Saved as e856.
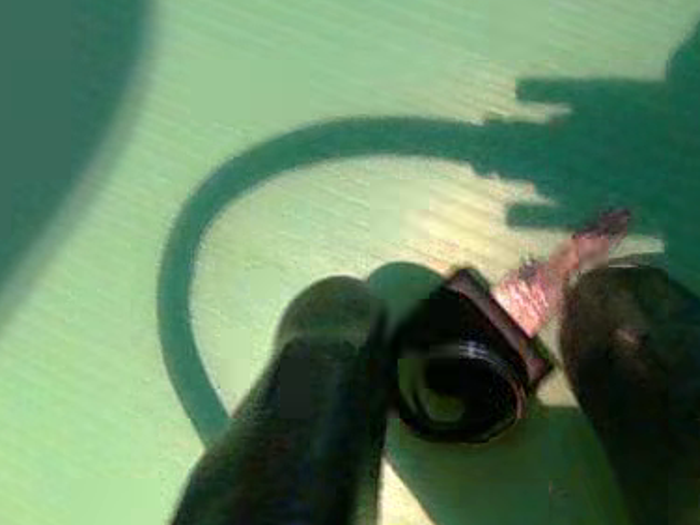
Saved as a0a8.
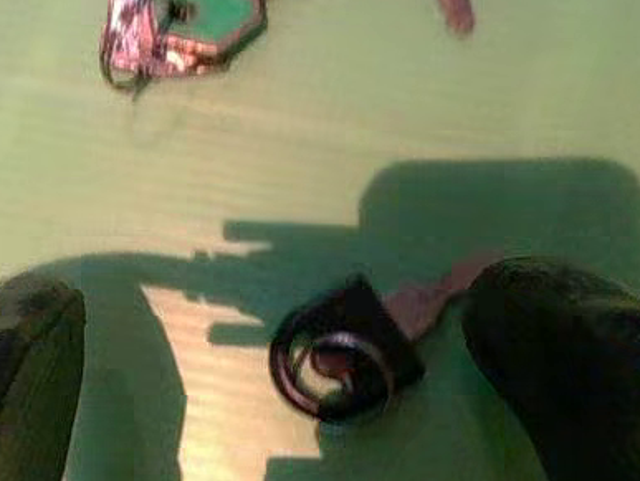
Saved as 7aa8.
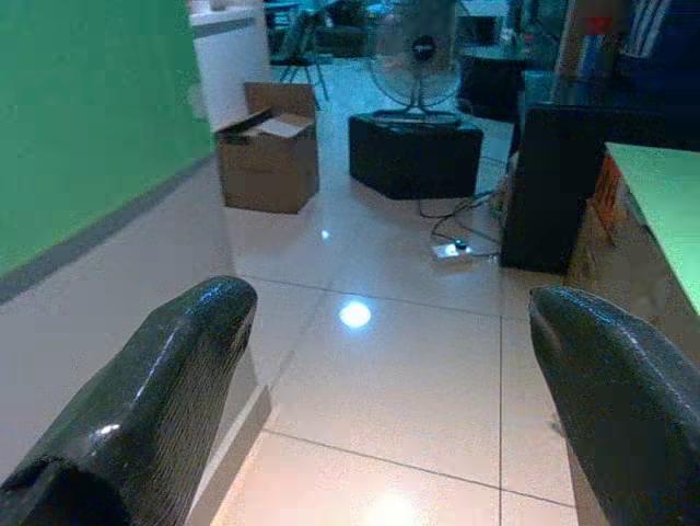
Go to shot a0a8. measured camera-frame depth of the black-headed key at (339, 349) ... 10.7 cm.
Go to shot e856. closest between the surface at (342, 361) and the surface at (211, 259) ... The surface at (342, 361).
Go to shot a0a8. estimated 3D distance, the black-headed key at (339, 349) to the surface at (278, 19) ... 6.2 cm.
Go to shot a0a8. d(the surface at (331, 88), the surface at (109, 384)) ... 6.5 cm.
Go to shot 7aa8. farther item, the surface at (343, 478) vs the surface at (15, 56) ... The surface at (343, 478).
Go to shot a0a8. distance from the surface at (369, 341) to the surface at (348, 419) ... 1.3 cm.
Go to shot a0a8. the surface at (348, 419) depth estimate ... 10.5 cm.
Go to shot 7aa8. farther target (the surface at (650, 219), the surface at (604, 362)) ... The surface at (650, 219).
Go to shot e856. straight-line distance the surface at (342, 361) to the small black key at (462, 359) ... 2.5 cm.
